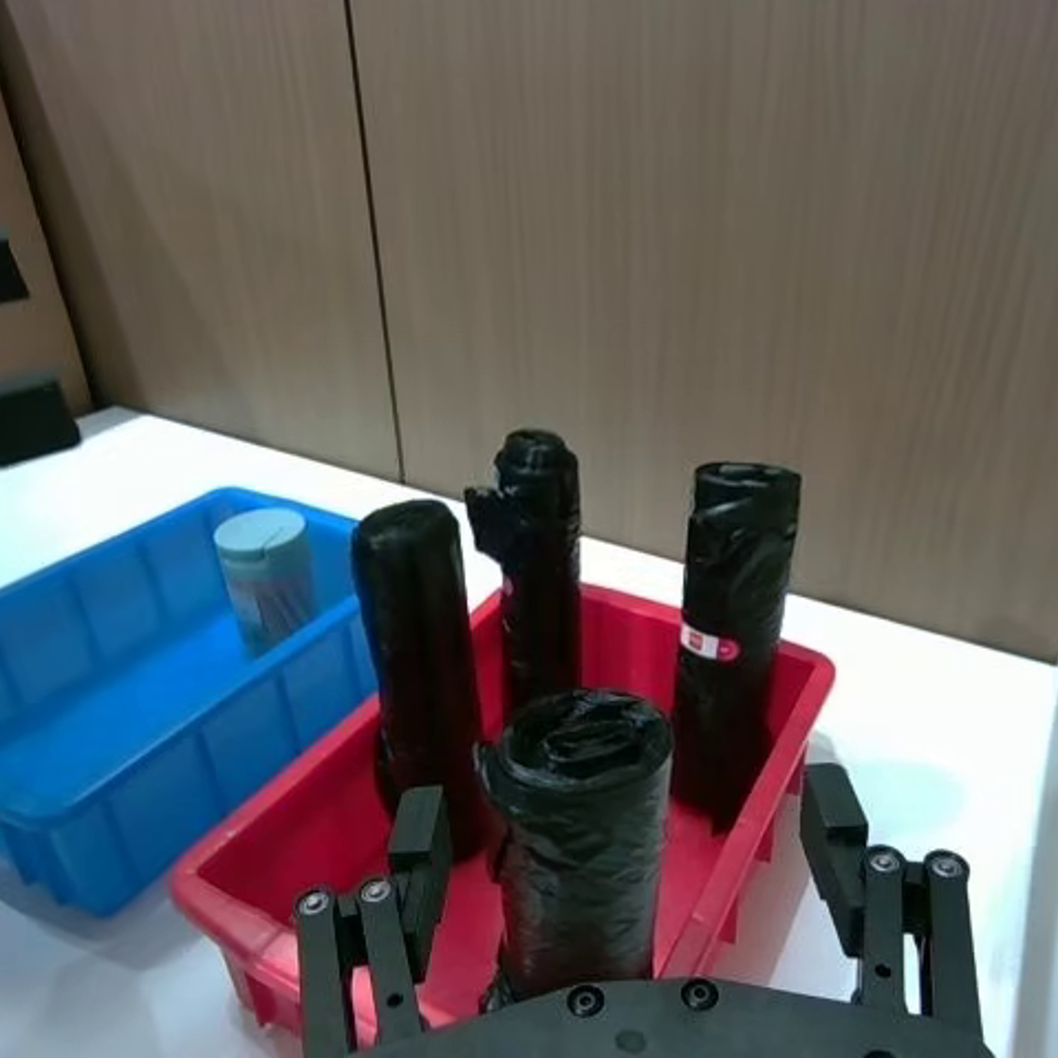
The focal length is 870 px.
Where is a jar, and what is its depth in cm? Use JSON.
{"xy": [267, 569], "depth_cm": 47.3}
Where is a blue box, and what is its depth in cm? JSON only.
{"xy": [42, 686], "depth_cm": 47.0}
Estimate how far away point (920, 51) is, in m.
0.42
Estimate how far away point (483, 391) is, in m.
0.65
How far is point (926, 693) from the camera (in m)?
0.50
